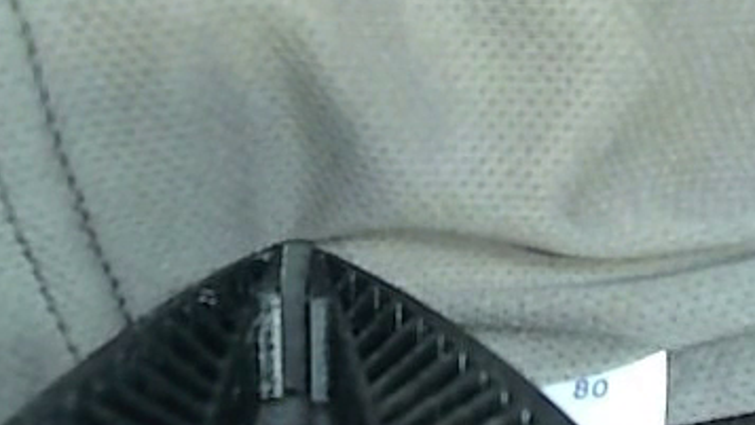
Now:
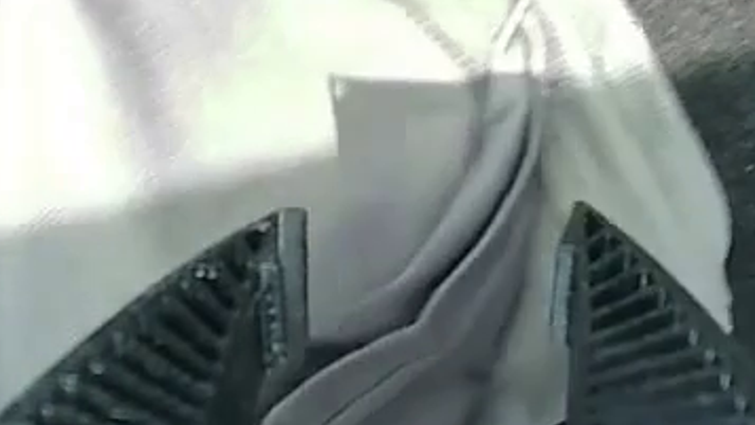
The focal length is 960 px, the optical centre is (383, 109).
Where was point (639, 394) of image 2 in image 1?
on the gripper
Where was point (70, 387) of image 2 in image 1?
on the gripper
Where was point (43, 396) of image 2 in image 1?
on the gripper
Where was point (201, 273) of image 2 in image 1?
on the gripper
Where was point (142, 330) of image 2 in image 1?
on the gripper
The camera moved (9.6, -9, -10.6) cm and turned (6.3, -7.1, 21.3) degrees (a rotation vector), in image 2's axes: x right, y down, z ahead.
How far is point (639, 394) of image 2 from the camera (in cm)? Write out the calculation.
Same point in image 1: it moves with the camera, so can't triangulate
Estimated depth ~ 9.3 cm
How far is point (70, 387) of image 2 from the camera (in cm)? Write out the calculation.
Same point in image 1: it moves with the camera, so can't triangulate
Estimated depth ~ 9.2 cm
